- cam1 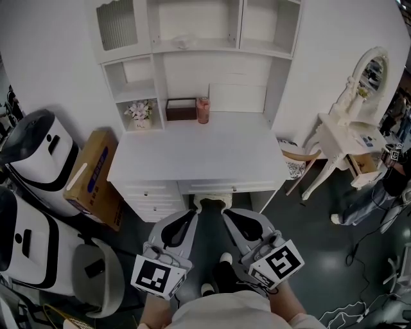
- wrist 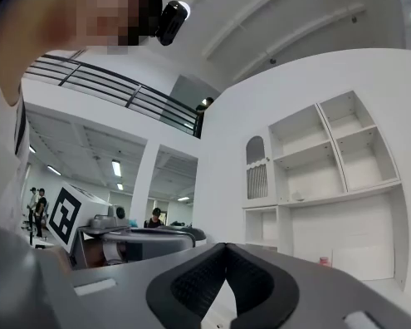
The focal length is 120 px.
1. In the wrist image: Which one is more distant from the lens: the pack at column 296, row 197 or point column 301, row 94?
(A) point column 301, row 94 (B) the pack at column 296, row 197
A
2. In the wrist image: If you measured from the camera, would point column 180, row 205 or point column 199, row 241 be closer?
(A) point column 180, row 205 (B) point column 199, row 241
B
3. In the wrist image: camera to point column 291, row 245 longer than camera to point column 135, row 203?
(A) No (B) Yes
A
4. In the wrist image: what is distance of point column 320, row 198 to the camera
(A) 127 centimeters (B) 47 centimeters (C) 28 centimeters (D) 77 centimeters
B
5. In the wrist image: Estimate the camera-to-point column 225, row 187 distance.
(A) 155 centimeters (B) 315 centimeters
A
